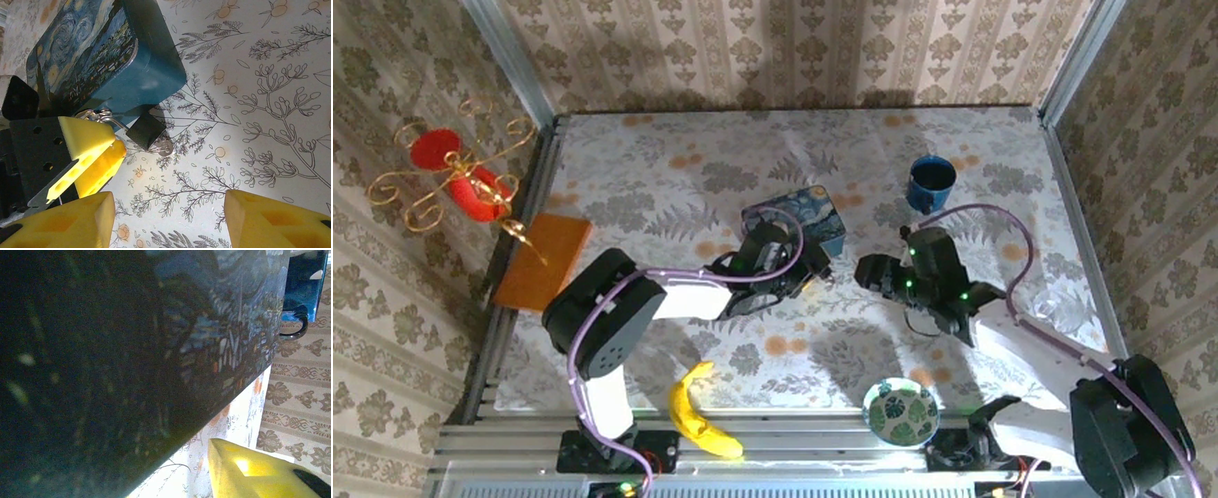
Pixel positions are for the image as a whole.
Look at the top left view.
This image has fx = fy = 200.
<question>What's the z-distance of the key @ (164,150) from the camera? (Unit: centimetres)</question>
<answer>20.8 centimetres</answer>
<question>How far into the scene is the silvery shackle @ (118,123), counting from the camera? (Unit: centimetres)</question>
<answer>20.4 centimetres</answer>
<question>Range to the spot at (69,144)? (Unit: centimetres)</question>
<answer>13.2 centimetres</answer>
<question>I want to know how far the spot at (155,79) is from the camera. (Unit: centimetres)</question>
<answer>17.3 centimetres</answer>
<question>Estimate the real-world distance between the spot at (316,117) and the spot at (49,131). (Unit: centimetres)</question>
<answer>18.2 centimetres</answer>
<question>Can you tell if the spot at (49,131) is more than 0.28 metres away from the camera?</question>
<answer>no</answer>
